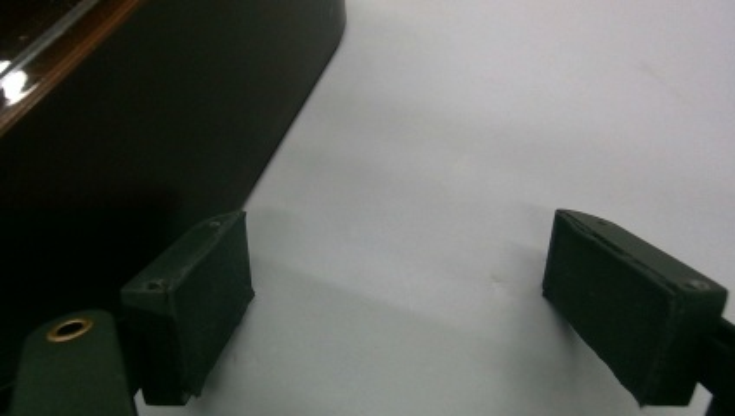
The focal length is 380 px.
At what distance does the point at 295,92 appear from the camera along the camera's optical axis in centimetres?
11.6

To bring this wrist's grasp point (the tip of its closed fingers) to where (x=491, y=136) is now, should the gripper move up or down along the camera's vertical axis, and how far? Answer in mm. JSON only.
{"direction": "up", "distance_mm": 29}

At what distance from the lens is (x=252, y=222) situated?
10.5cm

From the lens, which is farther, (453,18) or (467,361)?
(453,18)

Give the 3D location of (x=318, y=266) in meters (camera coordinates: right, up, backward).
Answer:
(-0.013, -0.015, -0.098)

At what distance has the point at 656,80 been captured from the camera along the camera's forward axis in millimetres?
124

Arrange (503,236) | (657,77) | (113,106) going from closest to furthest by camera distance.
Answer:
(113,106) → (503,236) → (657,77)

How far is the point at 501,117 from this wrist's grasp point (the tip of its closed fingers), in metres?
0.049

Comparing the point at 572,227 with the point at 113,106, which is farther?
the point at 572,227

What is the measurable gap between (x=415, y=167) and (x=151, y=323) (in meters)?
0.078

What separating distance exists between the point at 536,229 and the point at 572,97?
5.1 centimetres

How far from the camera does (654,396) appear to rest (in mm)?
64

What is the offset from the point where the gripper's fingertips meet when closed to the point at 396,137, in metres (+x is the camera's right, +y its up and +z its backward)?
(0.000, 0.028, -0.004)

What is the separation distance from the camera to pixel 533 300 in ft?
0.298

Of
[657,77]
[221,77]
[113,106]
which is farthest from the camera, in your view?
[657,77]

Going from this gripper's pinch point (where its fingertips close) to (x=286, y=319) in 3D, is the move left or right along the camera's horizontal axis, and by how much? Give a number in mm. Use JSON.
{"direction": "left", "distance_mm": 28}

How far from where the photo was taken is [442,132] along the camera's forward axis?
0.384ft

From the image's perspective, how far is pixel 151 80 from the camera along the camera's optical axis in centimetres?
6.1

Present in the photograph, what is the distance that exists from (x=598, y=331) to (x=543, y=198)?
0.041m

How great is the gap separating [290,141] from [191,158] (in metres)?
0.043

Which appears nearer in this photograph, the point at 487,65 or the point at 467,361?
the point at 467,361

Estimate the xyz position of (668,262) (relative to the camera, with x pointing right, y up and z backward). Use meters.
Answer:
(0.054, -0.010, -0.067)

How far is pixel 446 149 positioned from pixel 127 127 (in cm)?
8.3

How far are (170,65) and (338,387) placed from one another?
0.073 m

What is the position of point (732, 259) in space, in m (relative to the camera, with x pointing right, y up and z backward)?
(0.093, -0.013, -0.095)

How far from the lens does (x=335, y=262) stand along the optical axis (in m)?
0.099

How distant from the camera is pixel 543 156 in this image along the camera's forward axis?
112mm
